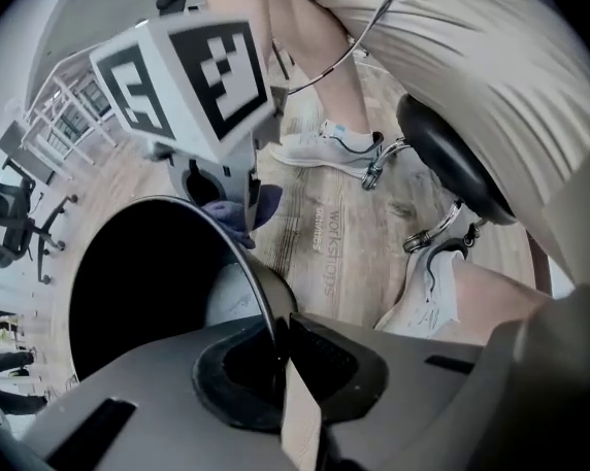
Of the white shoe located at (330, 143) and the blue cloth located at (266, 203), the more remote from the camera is the white shoe.
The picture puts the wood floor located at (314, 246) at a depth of 0.33 m.
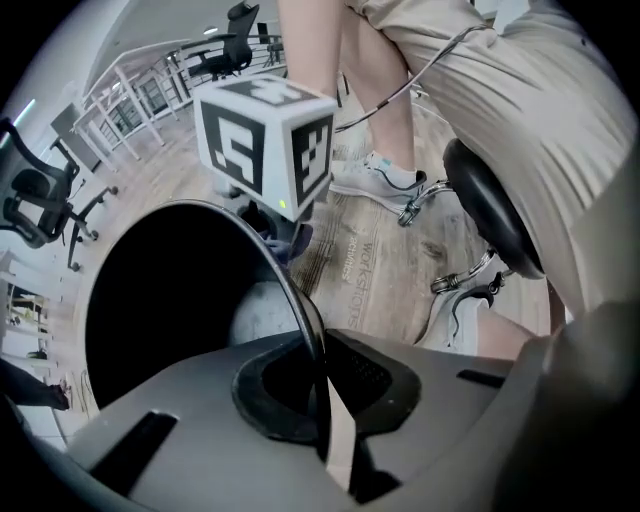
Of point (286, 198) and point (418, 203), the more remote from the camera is point (418, 203).
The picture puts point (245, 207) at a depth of 0.15 m.
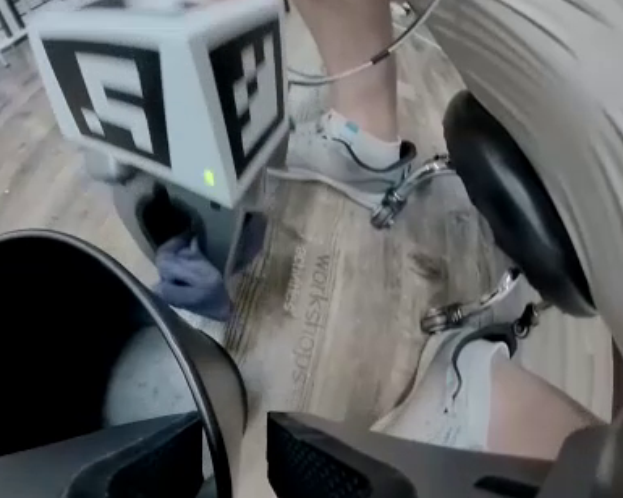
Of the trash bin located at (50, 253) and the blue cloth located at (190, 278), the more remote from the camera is the blue cloth.
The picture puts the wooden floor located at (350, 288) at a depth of 0.36 m.
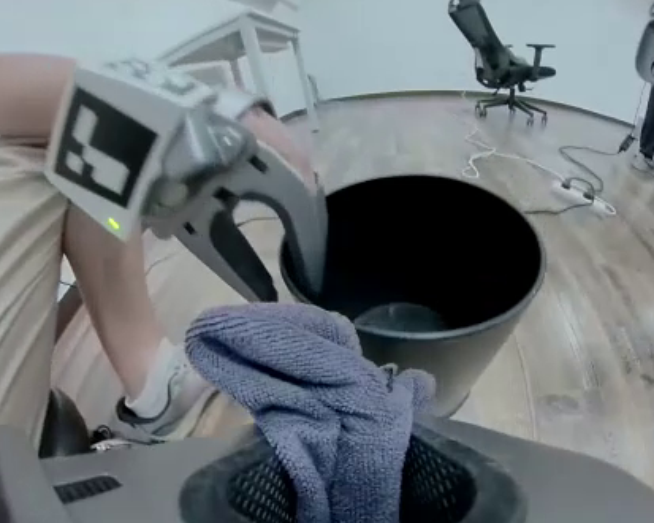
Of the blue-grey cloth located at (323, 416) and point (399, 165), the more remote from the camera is point (399, 165).
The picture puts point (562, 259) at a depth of 0.43 m.
